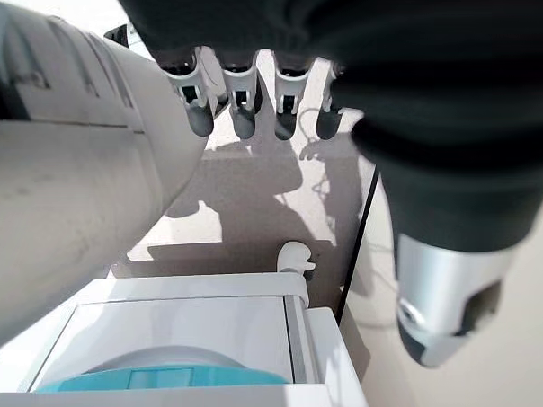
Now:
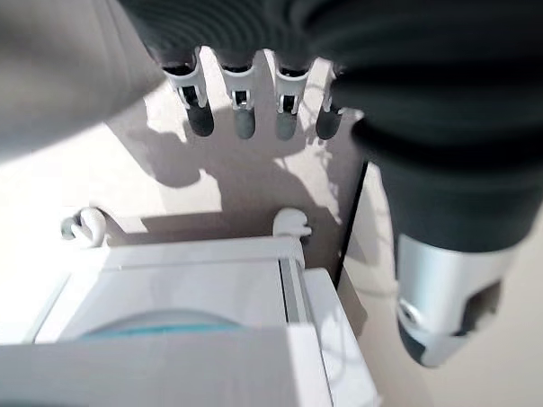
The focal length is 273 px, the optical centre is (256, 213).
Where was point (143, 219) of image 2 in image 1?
[149, 248]
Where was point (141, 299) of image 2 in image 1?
[144, 335]
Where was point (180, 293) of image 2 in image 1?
[182, 329]
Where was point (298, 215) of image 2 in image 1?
[301, 249]
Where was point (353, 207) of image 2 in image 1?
[355, 242]
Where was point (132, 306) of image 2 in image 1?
[135, 342]
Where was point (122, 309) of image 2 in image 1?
[125, 345]
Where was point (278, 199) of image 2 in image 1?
[280, 231]
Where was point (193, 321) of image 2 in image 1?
[195, 360]
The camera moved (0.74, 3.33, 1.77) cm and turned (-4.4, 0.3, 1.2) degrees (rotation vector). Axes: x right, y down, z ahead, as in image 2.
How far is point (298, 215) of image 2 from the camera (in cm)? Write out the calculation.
Same point in image 1: (301, 249)
Lens distortion: small
Without the rotation = (301, 249) rotated by (4.4, -0.3, -1.2) degrees = (300, 227)
Shift in y = 227 - 215 = 12 px
Pixels from centre = 227 - 213 = 14 px
Depth = (focal length · move down - pixels from centre · move ahead) / shift = (273 · 3.33 - 14 · 1.77) / 12 = (909.09 - 24.78) / 12 = 884.31 / 12 = 73.7 cm
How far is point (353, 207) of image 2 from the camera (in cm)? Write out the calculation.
Same point in image 1: (355, 242)
Lens distortion: small
Without the rotation = (355, 242) rotated by (4.4, -0.3, -1.2) degrees = (353, 219)
Shift in y = 219 - 207 = 12 px
Pixels from centre = 219 - 213 = 6 px
Depth = (focal length · move down - pixels from centre · move ahead) / shift = (273 · 3.33 - 6 · 1.77) / 12 = (909.09 - 10.62) / 12 = 898.47 / 12 = 74.9 cm
